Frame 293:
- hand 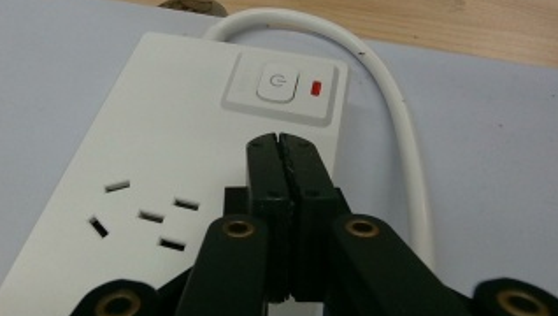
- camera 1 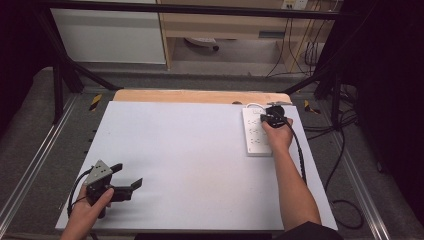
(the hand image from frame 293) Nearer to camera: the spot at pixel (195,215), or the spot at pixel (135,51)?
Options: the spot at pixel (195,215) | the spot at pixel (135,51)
the spot at pixel (195,215)
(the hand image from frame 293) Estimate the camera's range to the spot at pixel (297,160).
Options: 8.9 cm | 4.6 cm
8.9 cm
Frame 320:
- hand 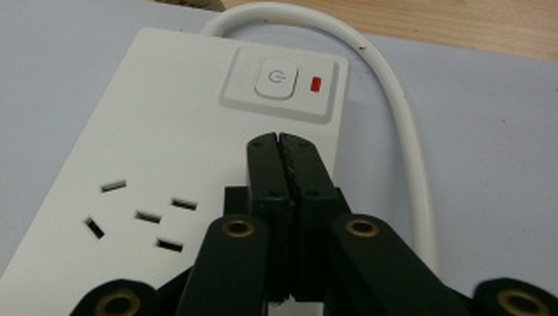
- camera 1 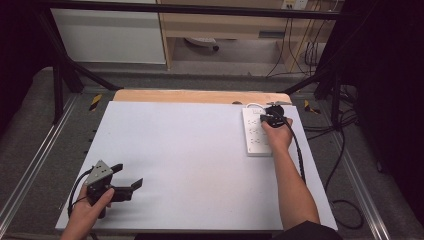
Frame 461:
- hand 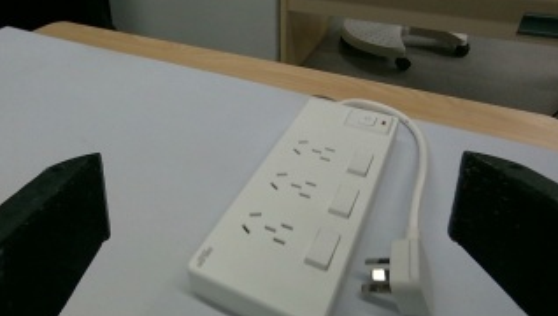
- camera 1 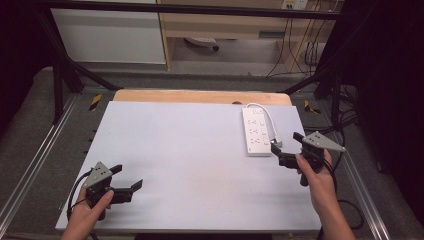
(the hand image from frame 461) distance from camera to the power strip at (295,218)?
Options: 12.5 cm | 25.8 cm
25.8 cm
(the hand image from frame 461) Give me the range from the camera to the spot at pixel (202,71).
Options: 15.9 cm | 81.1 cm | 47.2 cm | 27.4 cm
47.2 cm
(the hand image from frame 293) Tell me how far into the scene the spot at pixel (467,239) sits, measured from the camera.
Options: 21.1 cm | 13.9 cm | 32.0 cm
13.9 cm
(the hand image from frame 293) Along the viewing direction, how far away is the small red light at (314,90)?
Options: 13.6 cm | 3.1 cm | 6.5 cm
13.6 cm
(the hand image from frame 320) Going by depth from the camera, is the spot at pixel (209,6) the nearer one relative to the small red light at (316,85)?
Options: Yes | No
No
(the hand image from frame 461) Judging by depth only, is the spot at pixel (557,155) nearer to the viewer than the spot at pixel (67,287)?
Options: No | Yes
No
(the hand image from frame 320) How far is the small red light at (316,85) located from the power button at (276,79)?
1.4 cm.
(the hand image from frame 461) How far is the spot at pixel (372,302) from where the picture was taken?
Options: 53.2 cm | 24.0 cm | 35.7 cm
24.0 cm
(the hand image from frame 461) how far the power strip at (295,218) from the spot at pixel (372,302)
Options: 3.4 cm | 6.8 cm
6.8 cm
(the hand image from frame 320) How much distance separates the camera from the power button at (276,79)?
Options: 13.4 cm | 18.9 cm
13.4 cm
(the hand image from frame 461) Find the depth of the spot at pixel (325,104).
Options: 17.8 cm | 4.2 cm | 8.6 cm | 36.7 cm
36.7 cm
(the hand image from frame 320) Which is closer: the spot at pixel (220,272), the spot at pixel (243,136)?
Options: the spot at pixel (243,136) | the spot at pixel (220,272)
the spot at pixel (220,272)
